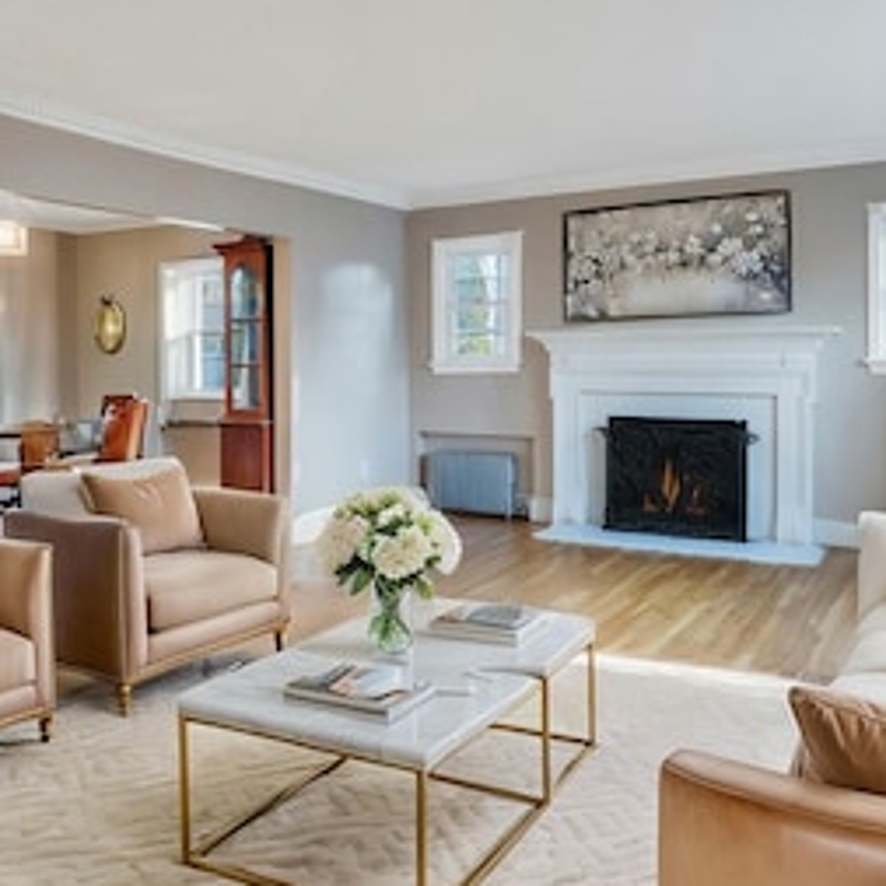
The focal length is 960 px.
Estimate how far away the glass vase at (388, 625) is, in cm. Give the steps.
Edge pixels: (399, 589), (398, 661)
Actual span ≈ 20.5 cm
Apparent span = √((399 - 398)² + (661 - 589)²) = 72 px
Depth = focal length × actual span / apparent span = 960 × 20.5 / 72 = 273.3 cm
